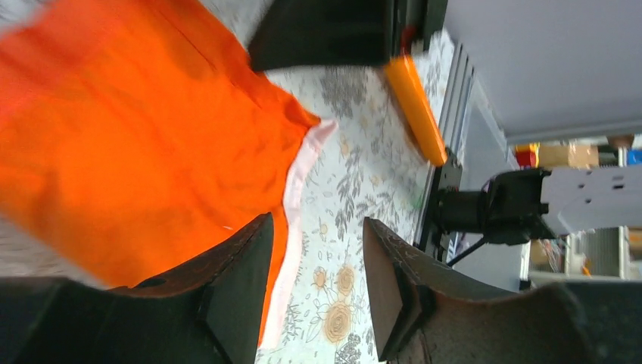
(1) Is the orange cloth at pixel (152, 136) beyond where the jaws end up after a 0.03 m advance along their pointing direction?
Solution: yes
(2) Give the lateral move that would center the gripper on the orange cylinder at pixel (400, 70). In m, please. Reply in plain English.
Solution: Compared with the fingertips, the orange cylinder at pixel (400, 70) sits off to the side by 0.093 m right.
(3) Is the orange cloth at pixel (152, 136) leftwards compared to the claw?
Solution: yes
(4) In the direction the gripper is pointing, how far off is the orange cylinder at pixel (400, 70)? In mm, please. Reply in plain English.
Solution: The gripper's remaining advance to be level with the orange cylinder at pixel (400, 70) is 269 mm.
